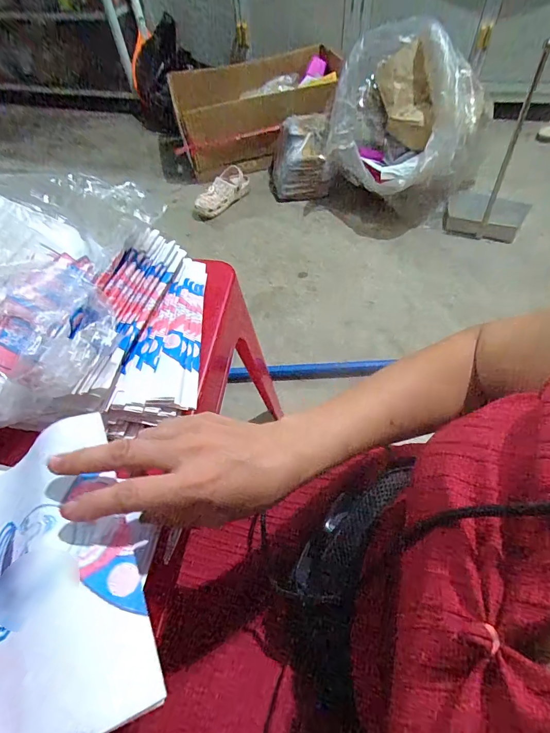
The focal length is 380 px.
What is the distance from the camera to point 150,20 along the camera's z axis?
1685 millimetres

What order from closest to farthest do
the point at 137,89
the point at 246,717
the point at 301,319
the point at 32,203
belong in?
1. the point at 246,717
2. the point at 32,203
3. the point at 301,319
4. the point at 137,89

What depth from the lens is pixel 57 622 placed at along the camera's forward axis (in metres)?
0.239

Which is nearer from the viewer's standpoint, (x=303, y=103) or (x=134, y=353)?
(x=134, y=353)

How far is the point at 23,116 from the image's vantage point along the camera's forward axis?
1954 millimetres

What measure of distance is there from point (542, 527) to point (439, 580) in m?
0.062

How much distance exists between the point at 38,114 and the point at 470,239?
216.8cm

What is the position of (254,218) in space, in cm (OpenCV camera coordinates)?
(-7.8, -55.0, 141.2)

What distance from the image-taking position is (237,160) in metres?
1.470

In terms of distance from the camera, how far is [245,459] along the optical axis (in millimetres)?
258

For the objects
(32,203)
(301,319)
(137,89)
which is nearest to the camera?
(32,203)

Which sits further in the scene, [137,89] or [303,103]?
[137,89]

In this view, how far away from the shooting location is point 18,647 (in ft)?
0.764

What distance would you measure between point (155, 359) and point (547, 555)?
330 millimetres

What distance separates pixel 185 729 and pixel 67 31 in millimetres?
2512

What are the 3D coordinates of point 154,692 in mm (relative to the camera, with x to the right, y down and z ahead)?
(-66, 178, 208)

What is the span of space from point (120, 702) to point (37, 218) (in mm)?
415

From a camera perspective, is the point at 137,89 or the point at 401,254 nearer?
the point at 401,254

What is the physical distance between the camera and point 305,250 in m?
1.289

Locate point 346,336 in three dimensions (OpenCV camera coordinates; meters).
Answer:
(0.198, -0.083, 1.049)

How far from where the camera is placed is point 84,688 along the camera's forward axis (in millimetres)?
215

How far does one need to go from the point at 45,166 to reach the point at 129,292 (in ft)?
6.663

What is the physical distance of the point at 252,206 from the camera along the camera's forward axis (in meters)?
1.457
